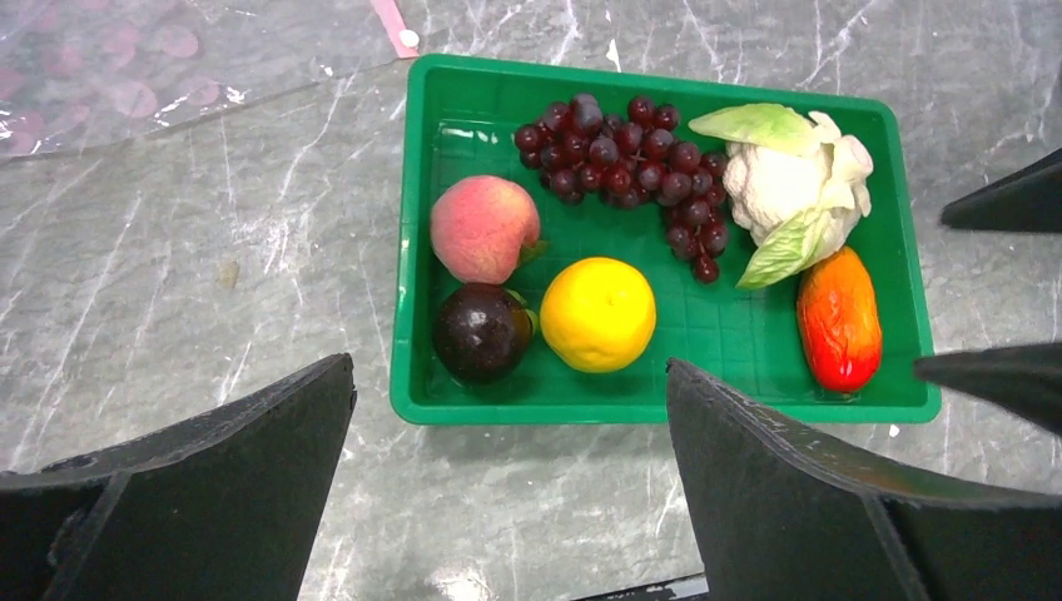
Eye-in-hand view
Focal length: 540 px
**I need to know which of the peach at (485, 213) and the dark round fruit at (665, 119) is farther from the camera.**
The dark round fruit.

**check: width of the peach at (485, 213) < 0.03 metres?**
No.

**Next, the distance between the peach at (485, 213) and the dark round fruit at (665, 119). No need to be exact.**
0.16 metres.

